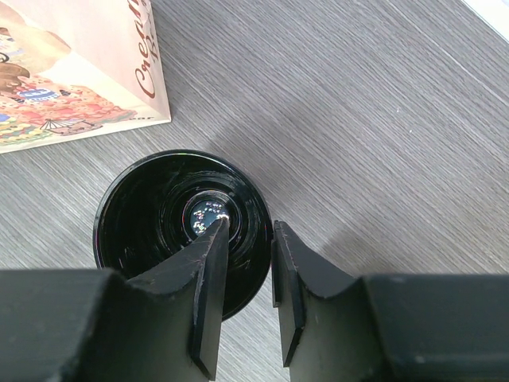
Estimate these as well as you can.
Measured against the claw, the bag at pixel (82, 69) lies left.
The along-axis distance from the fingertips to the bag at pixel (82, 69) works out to 2.7 inches.
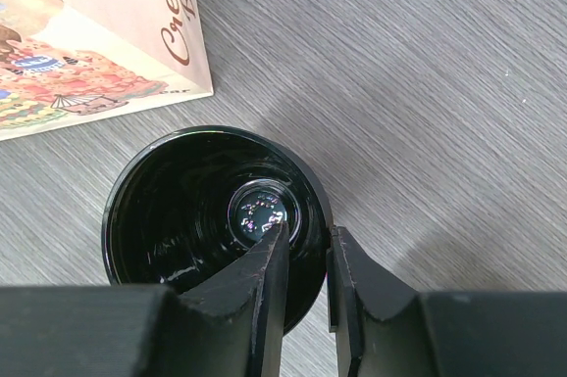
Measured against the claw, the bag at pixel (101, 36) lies left.
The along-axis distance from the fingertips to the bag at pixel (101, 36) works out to 2.8 inches.
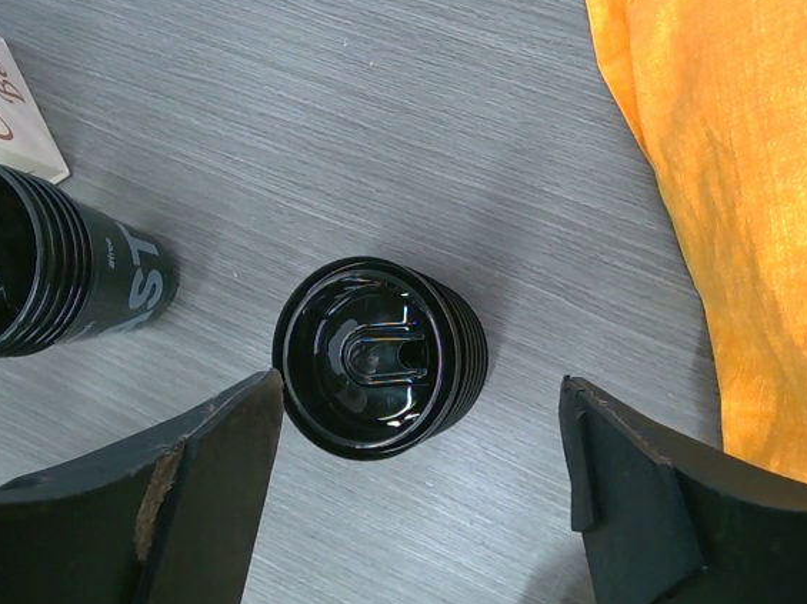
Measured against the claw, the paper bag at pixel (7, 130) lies left.
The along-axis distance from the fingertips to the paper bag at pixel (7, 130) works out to 8.5 inches.
